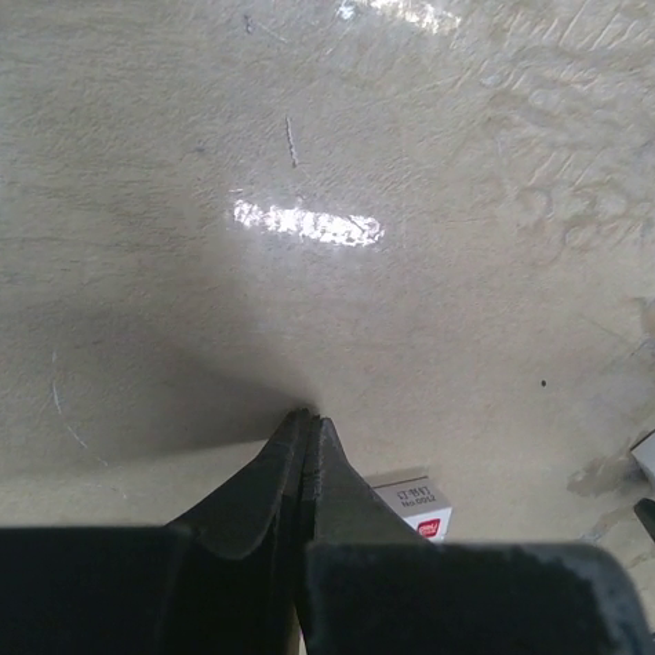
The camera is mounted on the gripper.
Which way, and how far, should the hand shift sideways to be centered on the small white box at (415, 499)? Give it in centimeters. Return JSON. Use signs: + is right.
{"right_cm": 3.3}
